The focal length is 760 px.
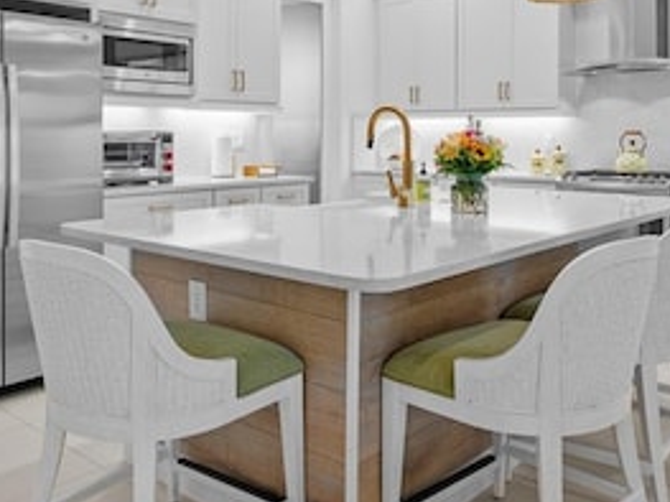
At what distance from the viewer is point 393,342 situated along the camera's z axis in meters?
2.25

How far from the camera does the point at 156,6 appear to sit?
4.60m

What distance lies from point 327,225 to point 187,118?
3.13 m

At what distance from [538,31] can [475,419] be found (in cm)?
447

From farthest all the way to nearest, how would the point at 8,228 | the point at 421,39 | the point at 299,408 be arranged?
1. the point at 421,39
2. the point at 8,228
3. the point at 299,408

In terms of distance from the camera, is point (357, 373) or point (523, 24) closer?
point (357, 373)

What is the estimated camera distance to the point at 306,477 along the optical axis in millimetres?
2304

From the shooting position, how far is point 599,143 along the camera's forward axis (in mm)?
5860

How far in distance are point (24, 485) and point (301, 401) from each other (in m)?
1.20

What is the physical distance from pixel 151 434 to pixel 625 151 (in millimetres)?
4678

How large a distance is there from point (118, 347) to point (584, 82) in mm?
5015

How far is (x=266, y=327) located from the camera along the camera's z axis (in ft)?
7.71

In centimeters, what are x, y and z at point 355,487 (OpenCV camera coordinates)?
(6, 63, 217)

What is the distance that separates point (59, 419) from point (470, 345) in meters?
1.07

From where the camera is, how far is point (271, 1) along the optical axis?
17.9ft

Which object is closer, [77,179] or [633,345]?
[633,345]

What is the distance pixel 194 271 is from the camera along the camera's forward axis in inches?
102

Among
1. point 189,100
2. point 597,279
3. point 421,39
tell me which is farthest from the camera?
point 421,39

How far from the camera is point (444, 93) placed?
6349 millimetres

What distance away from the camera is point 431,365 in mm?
2058

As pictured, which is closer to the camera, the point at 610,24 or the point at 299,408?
the point at 299,408

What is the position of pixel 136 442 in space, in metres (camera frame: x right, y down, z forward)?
(-0.46, 0.43, 1.86)

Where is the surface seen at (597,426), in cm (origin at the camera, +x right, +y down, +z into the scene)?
(67, 44, 200)
